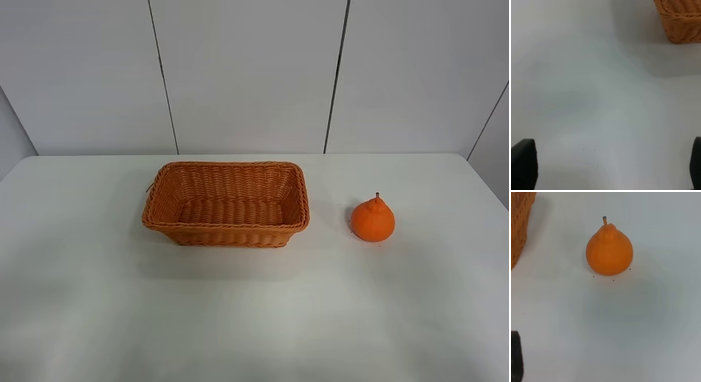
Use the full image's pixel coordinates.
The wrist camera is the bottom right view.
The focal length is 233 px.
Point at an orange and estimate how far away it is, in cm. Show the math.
Position in the image: (608, 251)
Edges: (592, 236), (626, 268)
Apparent span = sqrt((626 - 592)^2 + (268 - 236)^2) = 47 px
Actual span: about 9.3 cm
Distance from the camera = focal length * actual span / apparent span = 233 * 9.3 / 47 = 46.1 cm
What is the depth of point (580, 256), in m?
0.508
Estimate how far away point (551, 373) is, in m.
0.348
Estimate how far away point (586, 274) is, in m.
0.474
